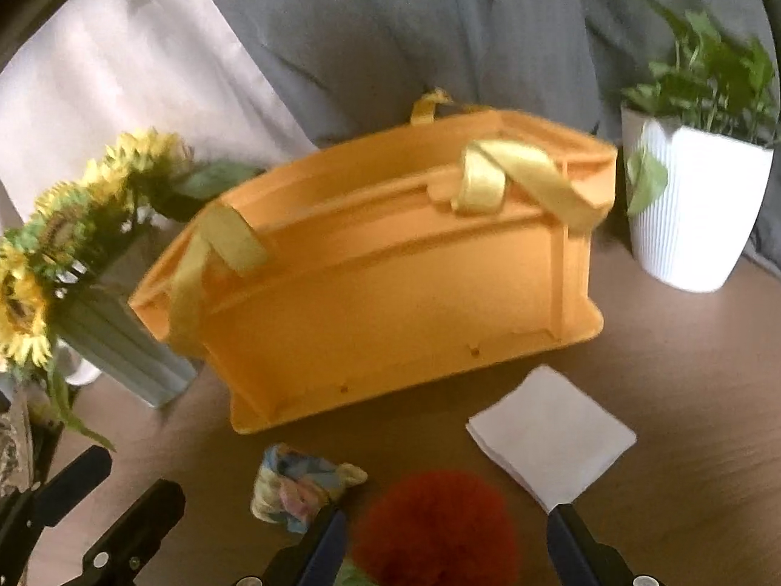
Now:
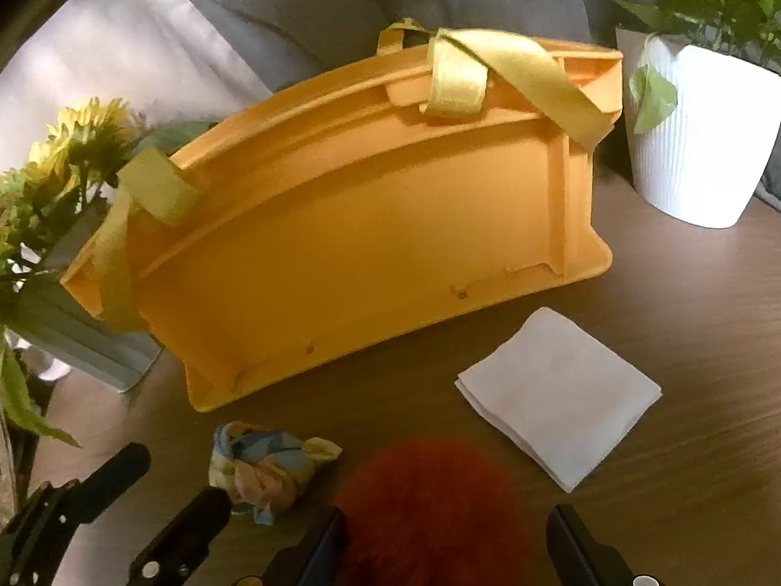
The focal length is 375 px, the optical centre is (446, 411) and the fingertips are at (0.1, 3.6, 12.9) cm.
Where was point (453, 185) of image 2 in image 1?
[474, 263]
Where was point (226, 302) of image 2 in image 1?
[277, 343]
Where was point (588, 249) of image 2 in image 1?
[583, 316]
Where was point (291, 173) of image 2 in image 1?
[346, 247]
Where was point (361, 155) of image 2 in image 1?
[403, 238]
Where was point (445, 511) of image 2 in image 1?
[457, 518]
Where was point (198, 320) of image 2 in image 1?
[251, 355]
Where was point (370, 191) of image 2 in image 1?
[407, 264]
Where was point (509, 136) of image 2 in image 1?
[520, 224]
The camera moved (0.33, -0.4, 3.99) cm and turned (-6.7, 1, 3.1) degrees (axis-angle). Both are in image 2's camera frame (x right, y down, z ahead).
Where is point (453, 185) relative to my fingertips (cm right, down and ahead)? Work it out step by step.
In image 1: (474, 263)
Lens distortion: too large to triangulate
Depth: about 14.7 cm
Right of the camera: about 0.3 cm
Down from the camera: about -10.2 cm
Offset = (right, down, depth) - fingertips = (0.3, -10.2, 14.7) - (0.1, 3.6, 12.9) = (0.2, -13.8, 1.8) cm
Between the fingers? no
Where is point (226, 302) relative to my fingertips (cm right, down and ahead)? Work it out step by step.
In image 1: (277, 343)
Lens distortion: too large to triangulate
Depth: about 16.3 cm
Right of the camera: about -11.3 cm
Down from the camera: about -5.6 cm
Offset = (right, down, depth) - fingertips = (-11.3, -5.6, 16.3) - (0.1, 3.6, 12.9) = (-11.4, -9.2, 3.4) cm
Between the fingers? no
